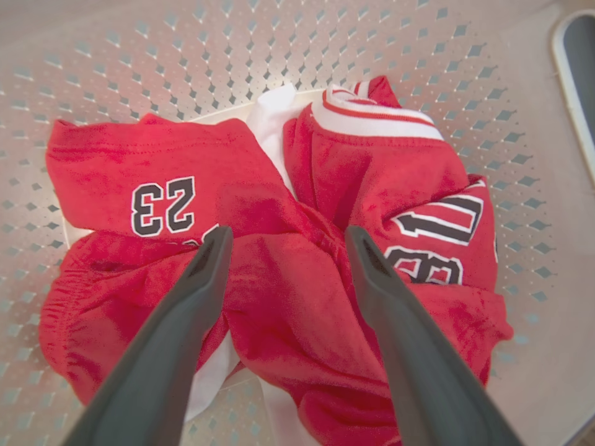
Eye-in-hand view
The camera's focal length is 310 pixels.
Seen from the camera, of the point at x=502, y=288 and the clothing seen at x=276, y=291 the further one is the point at x=502, y=288.
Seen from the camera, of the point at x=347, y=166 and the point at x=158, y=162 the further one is the point at x=158, y=162.
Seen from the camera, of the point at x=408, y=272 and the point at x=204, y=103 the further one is the point at x=204, y=103.
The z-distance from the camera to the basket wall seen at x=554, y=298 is 15 centimeters.
